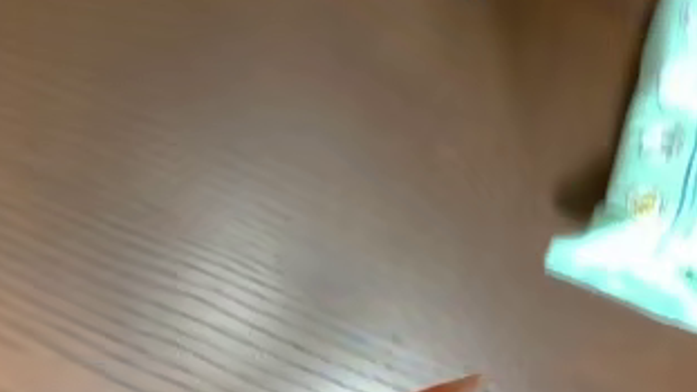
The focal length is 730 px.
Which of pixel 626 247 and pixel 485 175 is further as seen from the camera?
pixel 485 175

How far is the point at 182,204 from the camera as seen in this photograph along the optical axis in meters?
0.262

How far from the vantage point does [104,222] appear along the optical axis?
0.267 m

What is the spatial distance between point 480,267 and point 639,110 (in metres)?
0.074

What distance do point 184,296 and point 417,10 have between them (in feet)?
0.432

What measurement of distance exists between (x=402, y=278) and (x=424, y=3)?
0.305ft

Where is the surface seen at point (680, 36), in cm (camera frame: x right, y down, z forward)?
(9.4, -4.5, 21.4)

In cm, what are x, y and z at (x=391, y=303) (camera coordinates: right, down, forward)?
(1.5, 3.9, 26.2)

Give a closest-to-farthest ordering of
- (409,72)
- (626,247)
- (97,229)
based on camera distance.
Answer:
1. (626,247)
2. (409,72)
3. (97,229)

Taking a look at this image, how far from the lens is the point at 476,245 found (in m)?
0.254

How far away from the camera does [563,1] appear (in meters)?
0.235

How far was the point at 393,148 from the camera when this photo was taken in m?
0.250

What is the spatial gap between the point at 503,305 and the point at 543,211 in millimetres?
36

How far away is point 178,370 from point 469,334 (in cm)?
11.2

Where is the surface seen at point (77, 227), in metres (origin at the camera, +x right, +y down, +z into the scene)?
(-0.101, 0.012, 0.269)

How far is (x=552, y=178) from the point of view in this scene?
0.247 meters

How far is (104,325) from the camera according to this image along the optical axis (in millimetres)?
276

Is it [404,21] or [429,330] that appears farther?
[429,330]

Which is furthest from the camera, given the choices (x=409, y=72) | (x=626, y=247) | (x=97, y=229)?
(x=97, y=229)

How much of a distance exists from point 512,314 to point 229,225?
0.106 meters

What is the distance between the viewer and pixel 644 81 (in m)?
0.219

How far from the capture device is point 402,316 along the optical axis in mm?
262

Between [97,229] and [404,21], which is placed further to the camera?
[97,229]
